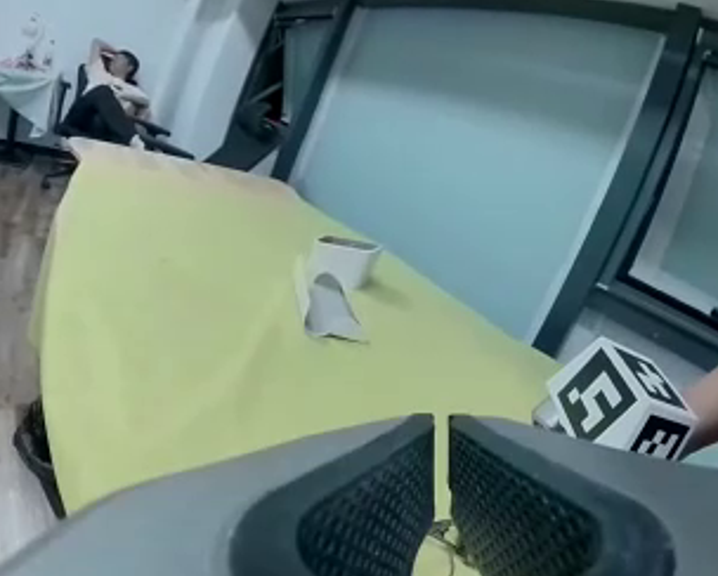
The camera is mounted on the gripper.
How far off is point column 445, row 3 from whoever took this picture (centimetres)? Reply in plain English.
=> Point column 445, row 3 has a depth from the camera of 122.2 centimetres.
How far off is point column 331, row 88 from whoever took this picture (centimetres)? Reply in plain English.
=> Point column 331, row 88 has a depth from the camera of 180.7 centimetres.
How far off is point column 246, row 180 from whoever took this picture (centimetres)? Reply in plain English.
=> Point column 246, row 180 has a depth from the camera of 124.9 centimetres.
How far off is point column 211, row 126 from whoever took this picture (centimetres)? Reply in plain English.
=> Point column 211, row 126 has a depth from the camera of 252.6 centimetres.
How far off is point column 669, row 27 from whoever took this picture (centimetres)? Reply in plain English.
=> Point column 669, row 27 has a depth from the camera of 59.4 centimetres.
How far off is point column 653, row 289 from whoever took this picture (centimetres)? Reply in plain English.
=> Point column 653, row 289 has a depth from the camera of 93.4 centimetres.
